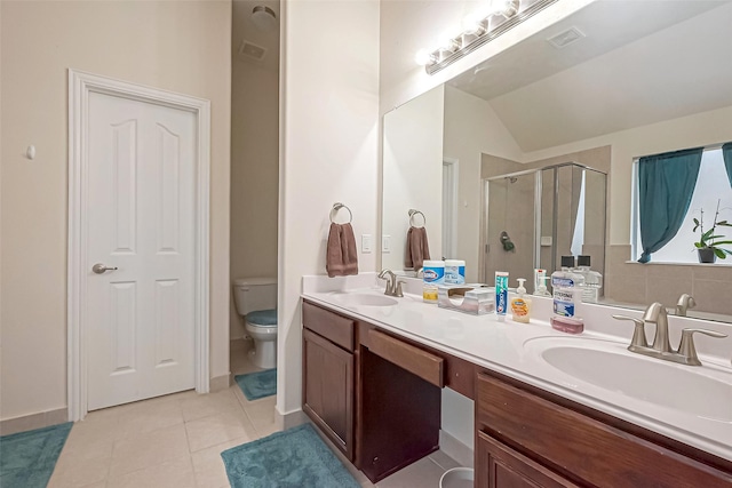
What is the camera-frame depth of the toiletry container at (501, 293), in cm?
131.2
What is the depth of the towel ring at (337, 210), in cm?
199.7
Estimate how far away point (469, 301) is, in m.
1.402
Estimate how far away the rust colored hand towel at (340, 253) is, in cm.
192.0
